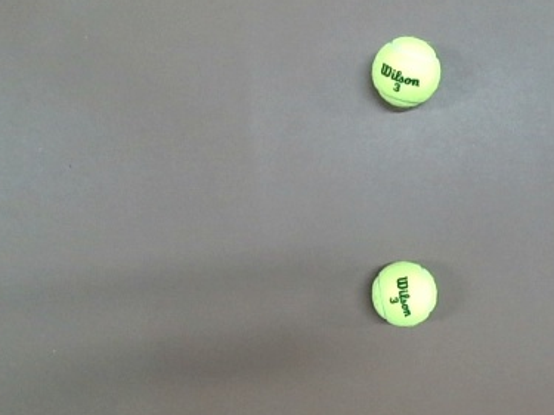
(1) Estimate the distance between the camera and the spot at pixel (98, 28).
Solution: Around 25.7 inches.
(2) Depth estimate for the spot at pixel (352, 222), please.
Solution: Around 24.8 inches.
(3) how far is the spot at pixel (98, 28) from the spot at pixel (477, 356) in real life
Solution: Around 21.7 inches.
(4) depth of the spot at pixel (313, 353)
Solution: Around 25.4 inches.
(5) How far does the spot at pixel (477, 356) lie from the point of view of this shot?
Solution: Around 24.4 inches.
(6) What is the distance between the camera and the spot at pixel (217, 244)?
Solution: Around 25.7 inches.
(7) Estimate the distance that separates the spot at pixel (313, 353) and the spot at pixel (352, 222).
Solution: Around 6.2 inches.
